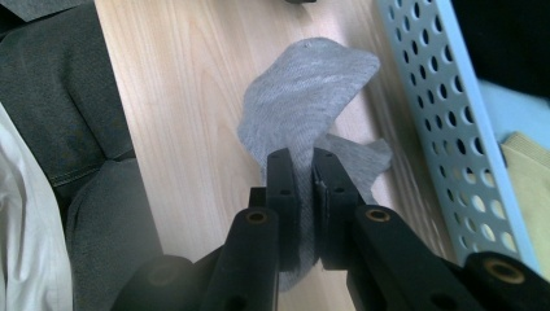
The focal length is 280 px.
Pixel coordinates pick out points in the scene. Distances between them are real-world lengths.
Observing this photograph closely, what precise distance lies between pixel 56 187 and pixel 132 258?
0.111m

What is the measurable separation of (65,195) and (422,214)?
34.9cm

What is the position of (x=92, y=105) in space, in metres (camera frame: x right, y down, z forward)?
(-0.203, -0.056, 0.313)

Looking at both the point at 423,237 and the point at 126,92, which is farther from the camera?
the point at 126,92

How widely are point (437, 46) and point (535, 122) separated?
0.112 m

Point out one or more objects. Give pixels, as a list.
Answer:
- grey sock (305, 97)

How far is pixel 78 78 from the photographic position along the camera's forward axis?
0.990 feet

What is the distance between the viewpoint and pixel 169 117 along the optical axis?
0.704 ft

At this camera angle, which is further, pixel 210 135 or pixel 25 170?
pixel 25 170

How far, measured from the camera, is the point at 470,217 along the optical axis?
0.507ft

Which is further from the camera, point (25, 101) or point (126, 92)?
point (25, 101)

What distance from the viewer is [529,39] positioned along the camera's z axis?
18.1 centimetres

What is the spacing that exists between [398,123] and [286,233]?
0.502ft

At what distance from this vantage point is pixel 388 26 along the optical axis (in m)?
0.187

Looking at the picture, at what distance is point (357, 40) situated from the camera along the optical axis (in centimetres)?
20.0

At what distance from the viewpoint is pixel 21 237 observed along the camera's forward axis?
282mm

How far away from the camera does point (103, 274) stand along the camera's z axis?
0.963 feet

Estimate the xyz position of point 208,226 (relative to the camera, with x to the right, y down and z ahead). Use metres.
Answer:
(-0.050, 0.053, 0.211)
